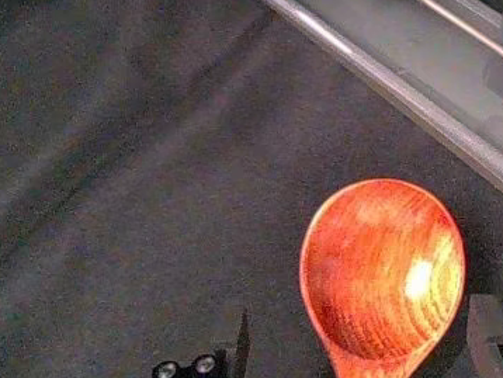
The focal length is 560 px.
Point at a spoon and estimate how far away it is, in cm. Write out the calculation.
Location: (382, 259)
Edges: (353, 184), (415, 370)
Size in pixels = √((415 − 353)² + (370 − 184)²) = 196 px
True size ≈ 6.9 cm
Distance from the camera = focal length × true size / size in pixels = 560 × 6.9 / 196 = 19.7 cm
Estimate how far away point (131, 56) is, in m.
0.279
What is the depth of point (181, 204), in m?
0.240
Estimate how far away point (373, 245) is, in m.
0.211
